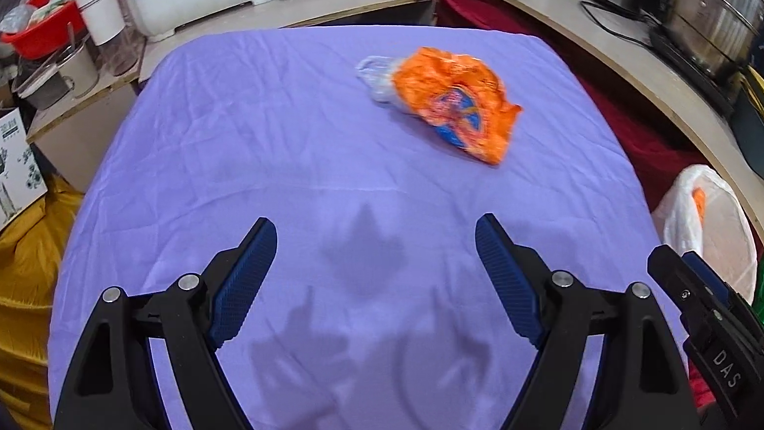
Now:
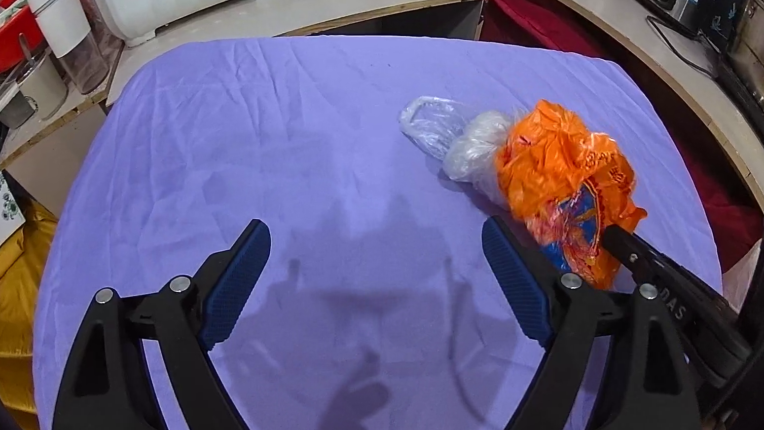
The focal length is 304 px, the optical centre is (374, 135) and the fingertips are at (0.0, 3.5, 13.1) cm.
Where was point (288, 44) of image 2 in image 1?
[282, 35]
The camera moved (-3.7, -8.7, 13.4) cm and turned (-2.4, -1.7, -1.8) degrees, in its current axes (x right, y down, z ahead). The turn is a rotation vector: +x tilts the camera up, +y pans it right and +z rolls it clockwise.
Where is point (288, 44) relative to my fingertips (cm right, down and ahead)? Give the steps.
In image 1: (282, 35)
Lens distortion: too large to triangulate
Estimated depth: about 31.3 cm
Right of the camera: about -9.4 cm
Down from the camera: about -9.9 cm
From the fingertips = (right, down, depth) - fingertips = (-9.4, -9.9, 31.3) - (0.0, 3.5, 13.1) = (-9.4, -13.4, 18.2) cm
Would closing now pinch that exact spot? no
